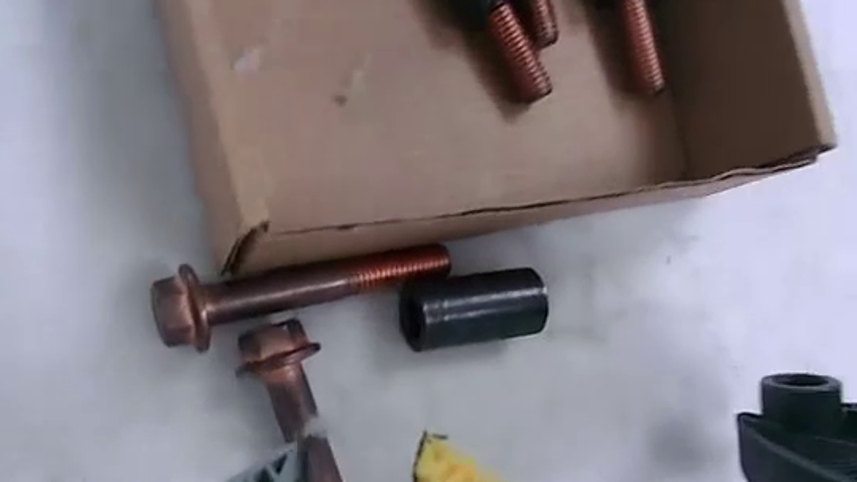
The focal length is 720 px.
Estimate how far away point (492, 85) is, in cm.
20.8
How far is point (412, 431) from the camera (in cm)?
19.0
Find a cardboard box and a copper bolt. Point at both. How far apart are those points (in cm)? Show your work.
Cardboard box: at (353, 126), depth ≈ 19.3 cm
Copper bolt: at (275, 349), depth ≈ 16.8 cm
Difference in the image plane ≈ 6.2 cm
Depth difference = 19.3 - 16.8 = 2.5 cm
Total distance = √(difference in the image plane² + depth difference²) = √(6.2² + 2.5²) = 6.7 cm
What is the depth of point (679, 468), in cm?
21.5
